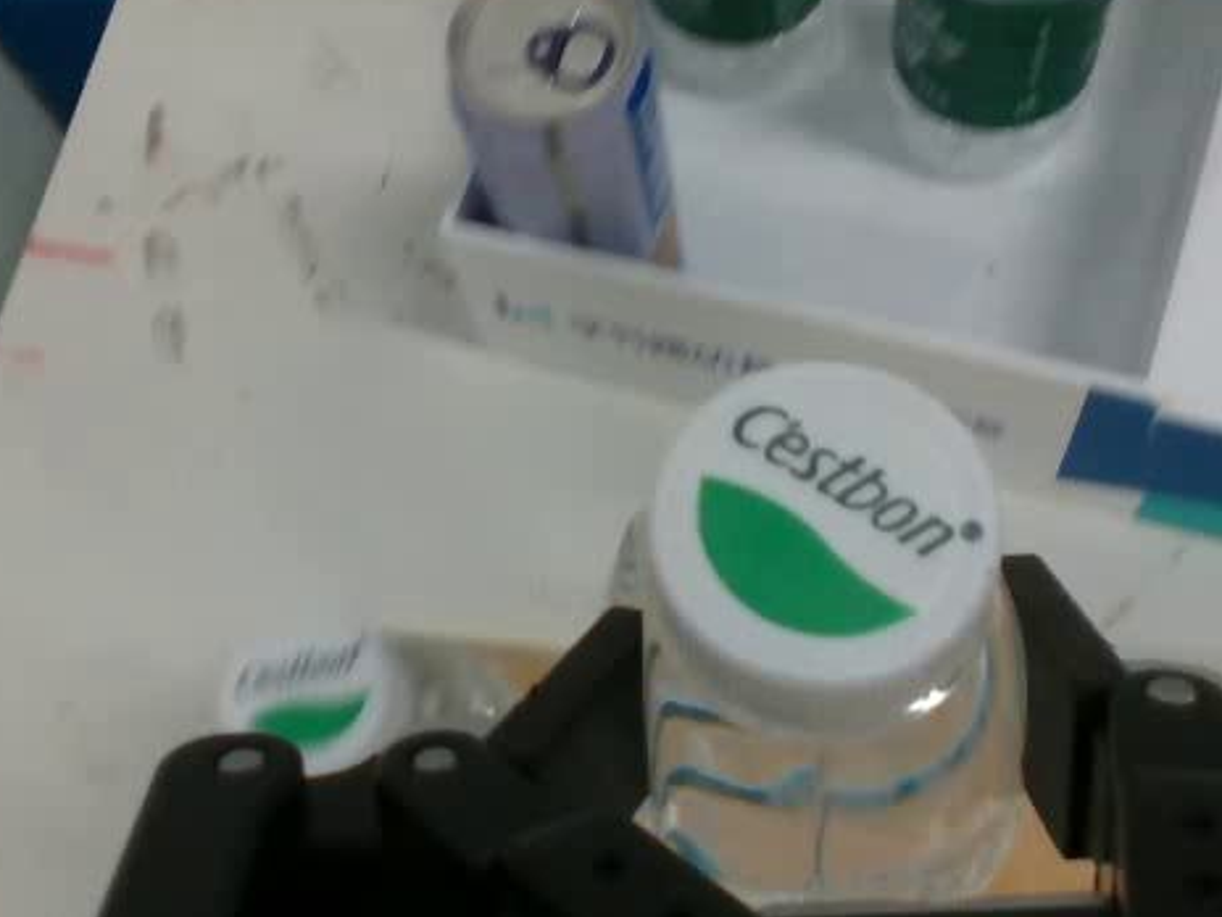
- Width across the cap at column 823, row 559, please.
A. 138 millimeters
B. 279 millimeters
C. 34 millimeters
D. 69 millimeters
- C. 34 millimeters
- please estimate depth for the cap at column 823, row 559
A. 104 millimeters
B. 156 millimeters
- B. 156 millimeters
